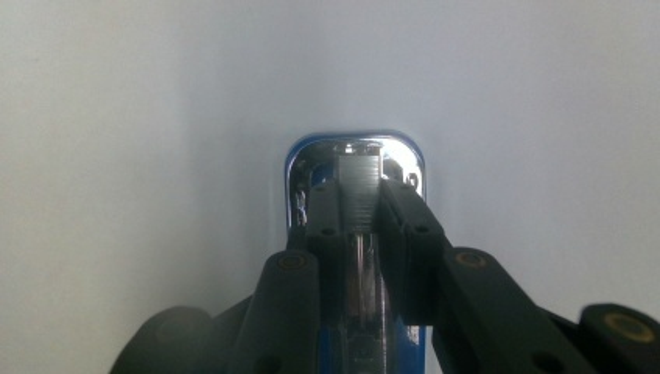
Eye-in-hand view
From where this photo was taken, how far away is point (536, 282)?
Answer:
The z-distance from the camera to point (536, 282) is 144 mm.
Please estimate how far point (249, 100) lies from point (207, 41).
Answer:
As the crow flies, point (249, 100) to point (207, 41) is 32 mm.
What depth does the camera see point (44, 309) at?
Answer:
Point (44, 309) lies at roughly 155 mm from the camera.
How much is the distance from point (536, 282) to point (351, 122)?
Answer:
The vector from point (536, 282) to point (351, 122) has a length of 105 mm.
